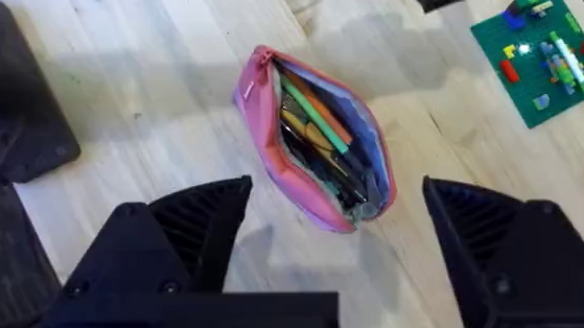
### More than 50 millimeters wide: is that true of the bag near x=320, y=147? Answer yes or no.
Yes.

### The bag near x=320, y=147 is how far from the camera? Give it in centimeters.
42.2

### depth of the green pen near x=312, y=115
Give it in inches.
16.3

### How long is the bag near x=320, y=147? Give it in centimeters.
21.4

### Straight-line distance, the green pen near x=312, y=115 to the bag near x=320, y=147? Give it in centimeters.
3.7

